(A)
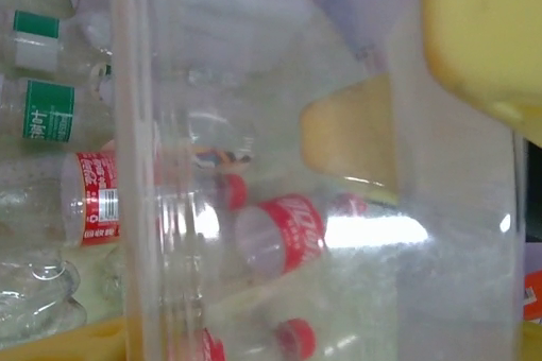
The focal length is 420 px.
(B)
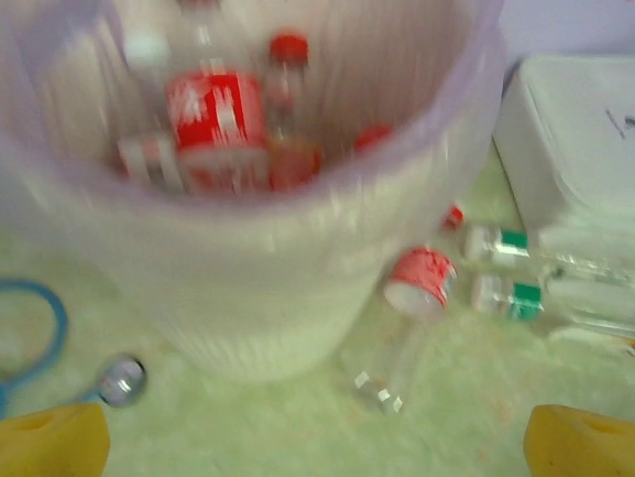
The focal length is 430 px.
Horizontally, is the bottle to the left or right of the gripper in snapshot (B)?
left

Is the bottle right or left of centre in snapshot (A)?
left

